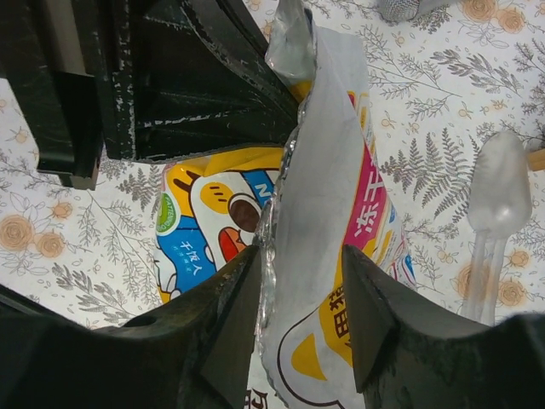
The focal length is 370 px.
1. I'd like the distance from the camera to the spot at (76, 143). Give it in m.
The distance between the lens and the spot at (76, 143) is 0.122m.
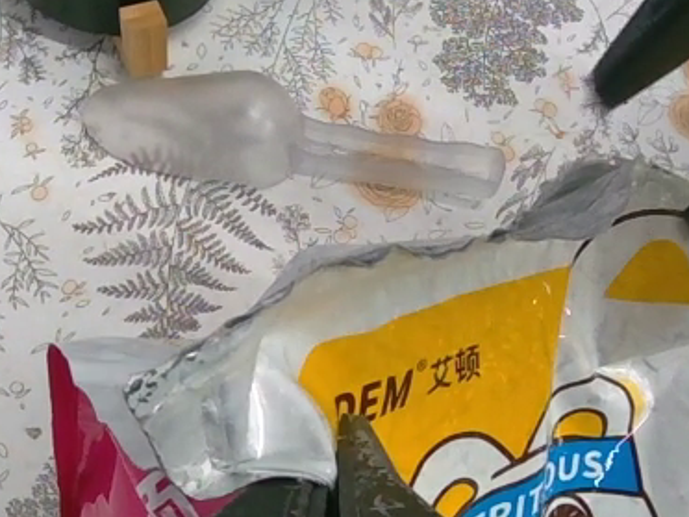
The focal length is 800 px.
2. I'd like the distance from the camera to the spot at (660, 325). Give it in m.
The distance between the lens and the spot at (660, 325) is 0.205m.
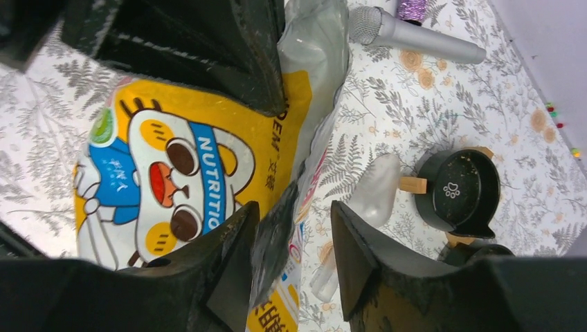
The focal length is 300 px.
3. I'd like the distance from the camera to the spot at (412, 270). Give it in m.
The distance between the lens and the spot at (412, 270) is 0.063m.
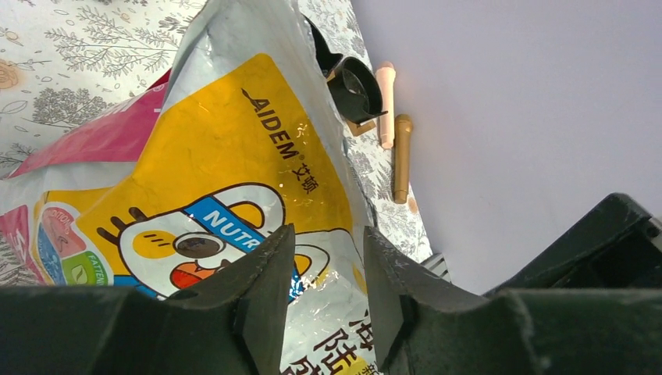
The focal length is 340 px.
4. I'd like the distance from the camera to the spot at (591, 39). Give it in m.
The distance between the lens and the spot at (591, 39) is 0.600m.
